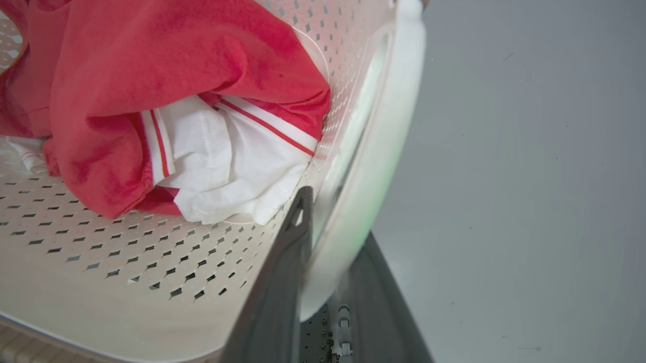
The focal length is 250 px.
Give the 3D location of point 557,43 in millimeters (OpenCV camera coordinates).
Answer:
(373, -220, 386)

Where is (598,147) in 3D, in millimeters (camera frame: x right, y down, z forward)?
(421, -51, 371)

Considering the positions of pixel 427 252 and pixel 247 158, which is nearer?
pixel 247 158

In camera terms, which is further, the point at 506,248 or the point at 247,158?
the point at 506,248

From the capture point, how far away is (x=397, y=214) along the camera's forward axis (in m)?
0.372

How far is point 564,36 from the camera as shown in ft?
1.261

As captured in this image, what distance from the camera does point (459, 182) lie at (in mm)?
373

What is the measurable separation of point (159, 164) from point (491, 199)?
1.352 feet

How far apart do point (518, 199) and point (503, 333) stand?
20.0 cm

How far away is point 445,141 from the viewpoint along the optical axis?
37.9 cm

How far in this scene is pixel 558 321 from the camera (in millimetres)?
364

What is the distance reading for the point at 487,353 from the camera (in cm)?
36.9

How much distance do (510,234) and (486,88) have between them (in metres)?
0.224

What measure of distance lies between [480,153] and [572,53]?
9.20 inches

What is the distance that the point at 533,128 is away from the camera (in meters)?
0.381

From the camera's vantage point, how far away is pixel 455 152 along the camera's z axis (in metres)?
0.378

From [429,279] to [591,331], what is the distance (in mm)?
267

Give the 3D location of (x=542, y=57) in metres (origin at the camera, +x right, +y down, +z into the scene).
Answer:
(0.347, -0.197, 0.388)

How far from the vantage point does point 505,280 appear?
36.9 centimetres

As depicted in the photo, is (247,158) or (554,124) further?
(554,124)

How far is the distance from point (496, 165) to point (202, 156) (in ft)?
1.286
